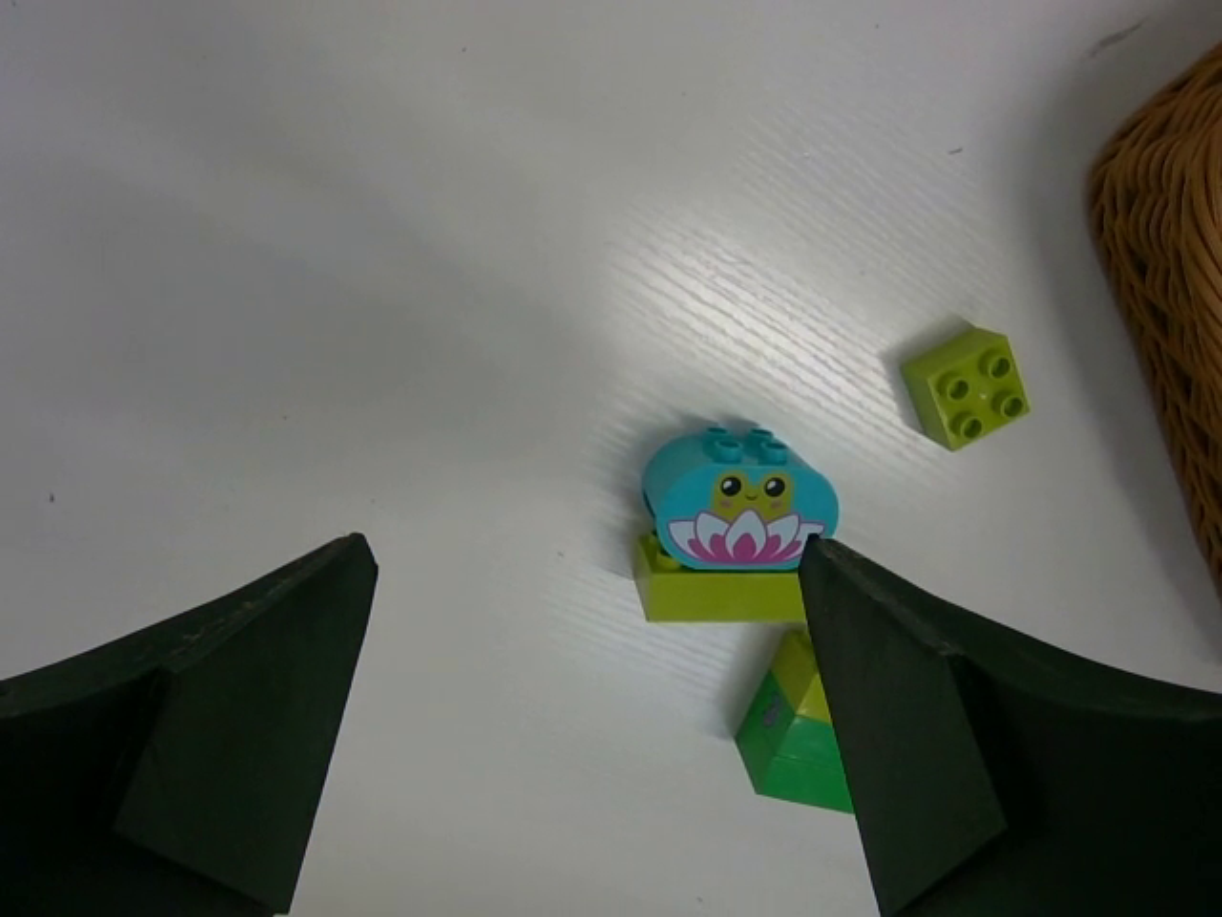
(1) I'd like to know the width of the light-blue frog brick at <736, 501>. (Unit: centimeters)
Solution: 4.5 centimeters
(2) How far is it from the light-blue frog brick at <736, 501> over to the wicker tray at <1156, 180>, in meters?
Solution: 0.162 meters
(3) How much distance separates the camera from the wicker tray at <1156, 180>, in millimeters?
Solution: 227 millimeters
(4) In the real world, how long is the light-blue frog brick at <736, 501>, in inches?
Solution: 2.5 inches
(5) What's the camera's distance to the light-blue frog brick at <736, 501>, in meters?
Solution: 0.249 meters
